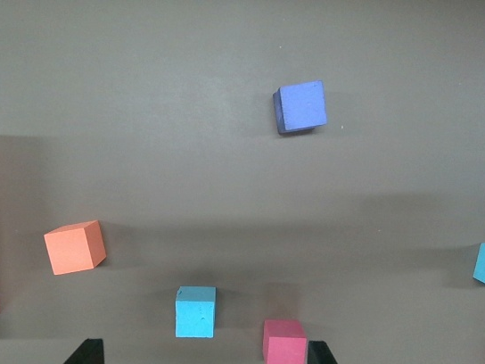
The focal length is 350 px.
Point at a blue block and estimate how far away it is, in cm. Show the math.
Location: (299, 103)
Edges: (296, 84), (304, 129)
Size in pixels = √((304 − 296)² + (129 − 84)²) = 46 px
Physical size ≈ 6.0 cm
Distance from the camera = focal length × physical size ÷ size in pixels = 350 × 6.0 ÷ 46 = 45.7 cm
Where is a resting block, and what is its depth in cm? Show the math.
Location: (195, 302)
Edges: (194, 336), (196, 286)
Size in pixels = √((196 − 194)² + (336 − 286)²) = 50 px
Physical size ≈ 7.8 cm
Distance from the camera = focal length × physical size ÷ size in pixels = 350 × 7.8 ÷ 50 = 54.6 cm
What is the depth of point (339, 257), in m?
0.57
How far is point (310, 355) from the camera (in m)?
0.15
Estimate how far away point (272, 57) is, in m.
0.51
